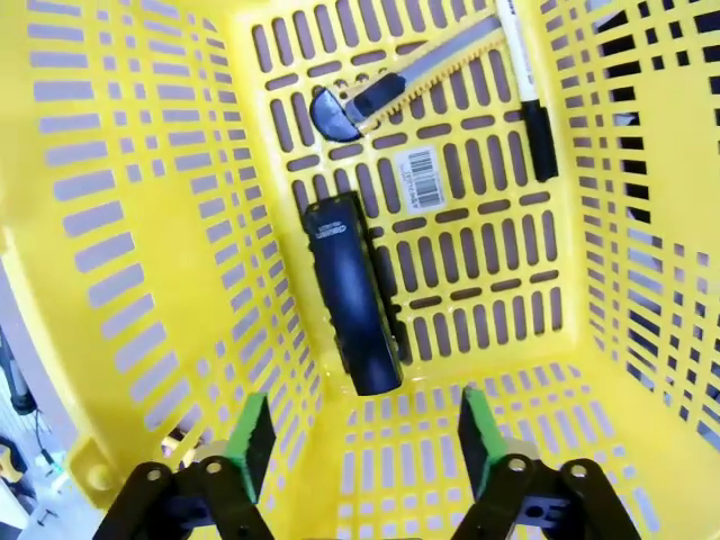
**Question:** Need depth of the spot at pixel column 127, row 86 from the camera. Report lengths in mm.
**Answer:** 131 mm

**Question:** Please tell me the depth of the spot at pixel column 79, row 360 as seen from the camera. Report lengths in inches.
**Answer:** 3.9 in

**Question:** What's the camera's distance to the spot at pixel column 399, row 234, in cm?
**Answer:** 25.5 cm

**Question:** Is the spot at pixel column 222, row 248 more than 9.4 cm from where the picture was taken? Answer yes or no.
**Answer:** yes

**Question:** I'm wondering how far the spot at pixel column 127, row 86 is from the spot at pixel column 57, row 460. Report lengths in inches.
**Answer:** 27.8 in

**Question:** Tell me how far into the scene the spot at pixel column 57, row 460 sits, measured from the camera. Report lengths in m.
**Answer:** 0.522 m

